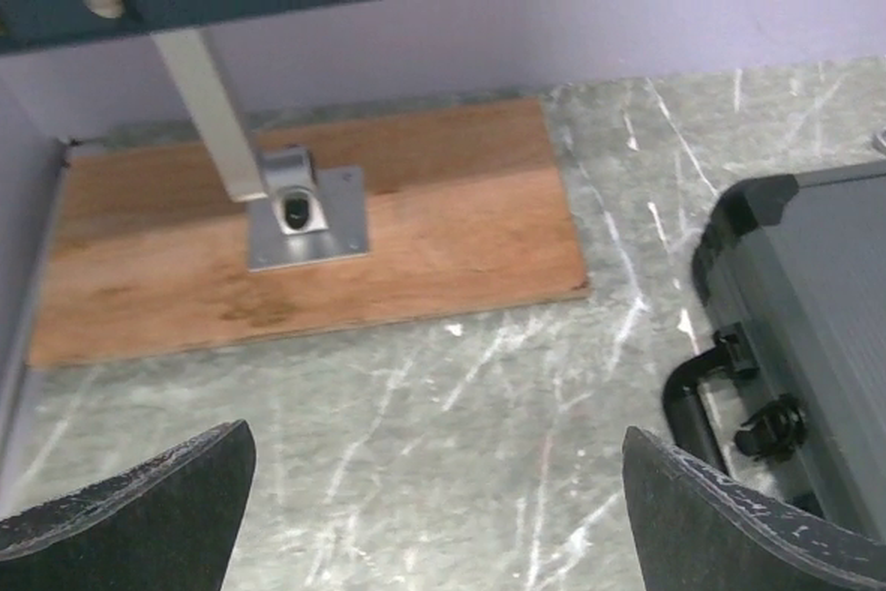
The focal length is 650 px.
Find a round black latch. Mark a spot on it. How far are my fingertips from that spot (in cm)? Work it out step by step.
Where the fingertips would meet: at (434, 440), depth ≈ 14.9 cm
Round black latch: at (769, 435), depth ≈ 40.5 cm
Ahead = object depth − fingertip depth = 40.5 − 14.9 = 25.6 cm
Right of the fingertips ≈ 20.0 cm
Down from the fingertips ≈ 2.8 cm
Straight-line distance = √(ahead² + right² + down²) = √(25.6² + 20.0² + 2.8²) = 32.6 cm
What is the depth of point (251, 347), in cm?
50.6
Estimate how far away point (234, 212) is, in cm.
55.6
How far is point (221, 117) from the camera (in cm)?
43.7
